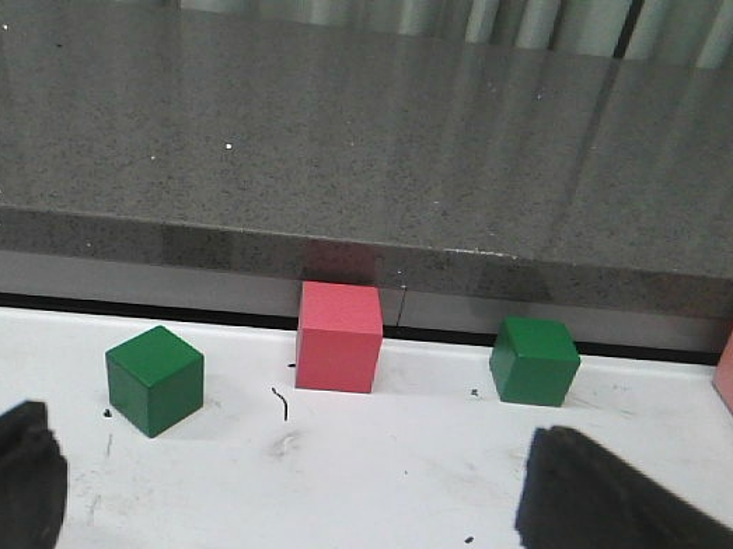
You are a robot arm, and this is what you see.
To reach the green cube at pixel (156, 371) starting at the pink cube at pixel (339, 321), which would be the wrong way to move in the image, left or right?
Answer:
right
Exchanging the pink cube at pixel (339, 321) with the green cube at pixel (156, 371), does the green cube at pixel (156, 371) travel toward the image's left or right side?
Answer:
right
